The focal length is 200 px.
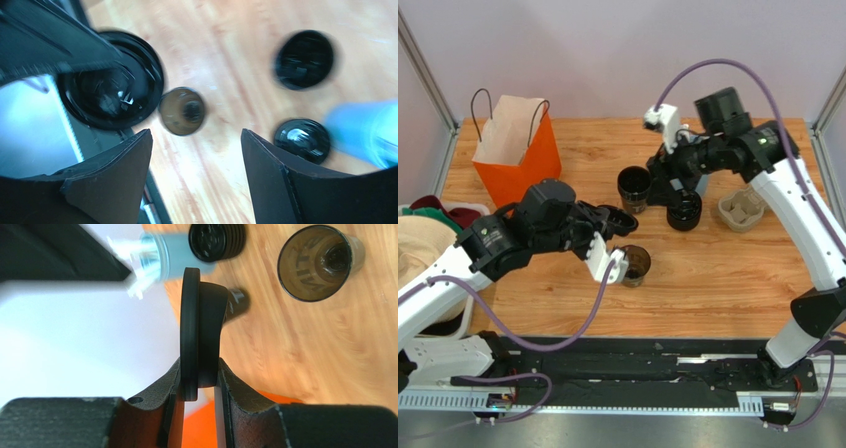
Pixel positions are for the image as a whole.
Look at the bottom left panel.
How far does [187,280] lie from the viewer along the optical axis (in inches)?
4.24

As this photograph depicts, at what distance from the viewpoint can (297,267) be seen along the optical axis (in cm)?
29.1

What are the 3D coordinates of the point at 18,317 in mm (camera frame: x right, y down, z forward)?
(-484, -56, 529)

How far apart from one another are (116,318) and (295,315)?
1.736ft

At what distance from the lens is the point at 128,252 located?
1.458ft

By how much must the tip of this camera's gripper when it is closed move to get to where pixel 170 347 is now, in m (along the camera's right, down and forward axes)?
(-0.114, 0.016, 0.582)

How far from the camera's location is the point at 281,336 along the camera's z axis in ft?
1.370

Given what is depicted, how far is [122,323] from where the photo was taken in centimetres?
66.0

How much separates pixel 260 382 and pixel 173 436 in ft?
1.515

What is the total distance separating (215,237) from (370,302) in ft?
0.902

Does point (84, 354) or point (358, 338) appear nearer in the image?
point (358, 338)

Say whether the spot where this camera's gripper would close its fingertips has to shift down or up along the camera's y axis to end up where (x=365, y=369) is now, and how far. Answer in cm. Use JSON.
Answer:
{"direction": "down", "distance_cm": 3.1}

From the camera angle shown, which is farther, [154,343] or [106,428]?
[154,343]

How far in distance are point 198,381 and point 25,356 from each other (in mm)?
623

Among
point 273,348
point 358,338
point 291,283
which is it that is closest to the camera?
point 291,283

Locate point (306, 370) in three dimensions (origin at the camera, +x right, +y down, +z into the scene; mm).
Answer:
(206, 64, 396)

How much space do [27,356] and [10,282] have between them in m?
0.552

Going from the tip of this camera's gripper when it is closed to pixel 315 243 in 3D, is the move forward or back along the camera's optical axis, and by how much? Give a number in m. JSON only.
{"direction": "forward", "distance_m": 0.137}

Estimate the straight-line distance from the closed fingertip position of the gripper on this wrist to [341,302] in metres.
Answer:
0.282

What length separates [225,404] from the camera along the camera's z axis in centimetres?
8.3

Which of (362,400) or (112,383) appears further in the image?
(112,383)

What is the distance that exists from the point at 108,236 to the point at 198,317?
0.738 meters

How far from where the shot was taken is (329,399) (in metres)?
0.376

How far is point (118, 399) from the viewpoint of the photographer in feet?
0.120

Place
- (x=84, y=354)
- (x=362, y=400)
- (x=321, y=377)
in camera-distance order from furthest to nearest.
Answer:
(x=84, y=354)
(x=321, y=377)
(x=362, y=400)

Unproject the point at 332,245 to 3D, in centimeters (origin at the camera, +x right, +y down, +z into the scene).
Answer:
(19.3, -13.6, 29.5)

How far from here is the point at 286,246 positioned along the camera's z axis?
0.259 m
